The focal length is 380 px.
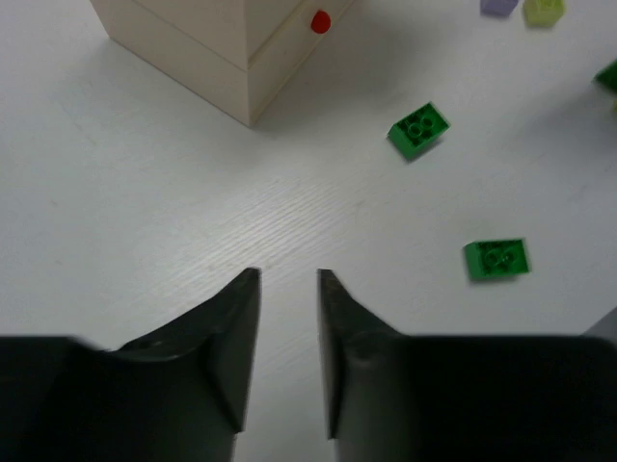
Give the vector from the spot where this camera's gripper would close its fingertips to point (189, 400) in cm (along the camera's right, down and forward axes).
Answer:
(-1.3, 1.0, -8.9)

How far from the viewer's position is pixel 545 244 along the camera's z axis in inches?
14.20

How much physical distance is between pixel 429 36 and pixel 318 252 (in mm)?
274

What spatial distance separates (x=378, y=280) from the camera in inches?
13.18

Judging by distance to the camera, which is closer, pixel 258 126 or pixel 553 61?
pixel 258 126

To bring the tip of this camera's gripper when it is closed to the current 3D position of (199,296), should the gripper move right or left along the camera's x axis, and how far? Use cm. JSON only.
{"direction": "left", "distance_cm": 8.0}

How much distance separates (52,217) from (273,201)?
0.618 ft

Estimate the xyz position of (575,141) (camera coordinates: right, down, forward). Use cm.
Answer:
(28.9, -9.9, 39.4)

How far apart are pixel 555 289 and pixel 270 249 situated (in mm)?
268

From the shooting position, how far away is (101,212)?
32.4 centimetres

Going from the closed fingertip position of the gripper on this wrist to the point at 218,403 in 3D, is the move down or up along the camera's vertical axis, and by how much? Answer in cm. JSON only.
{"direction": "down", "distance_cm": 1.9}

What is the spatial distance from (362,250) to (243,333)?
0.24 metres

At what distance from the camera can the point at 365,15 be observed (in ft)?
1.34

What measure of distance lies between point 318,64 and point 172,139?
0.17 m

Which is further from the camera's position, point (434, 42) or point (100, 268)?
point (434, 42)

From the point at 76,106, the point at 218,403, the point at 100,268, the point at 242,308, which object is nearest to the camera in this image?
the point at 218,403

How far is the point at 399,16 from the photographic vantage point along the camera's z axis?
0.41m

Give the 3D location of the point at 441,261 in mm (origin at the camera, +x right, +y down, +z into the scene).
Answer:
(128, 24, 345)

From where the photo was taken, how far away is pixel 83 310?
0.30 metres

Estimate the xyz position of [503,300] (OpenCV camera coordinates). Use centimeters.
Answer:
(18.5, 6.0, 34.2)

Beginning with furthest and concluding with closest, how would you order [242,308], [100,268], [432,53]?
1. [432,53]
2. [100,268]
3. [242,308]

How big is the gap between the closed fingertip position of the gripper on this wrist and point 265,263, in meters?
0.18

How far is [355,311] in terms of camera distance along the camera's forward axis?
9.8 centimetres

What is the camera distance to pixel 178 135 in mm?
349

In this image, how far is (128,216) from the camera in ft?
1.07

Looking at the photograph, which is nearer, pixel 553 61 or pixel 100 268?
pixel 100 268

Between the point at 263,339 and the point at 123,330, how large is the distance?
0.11 meters
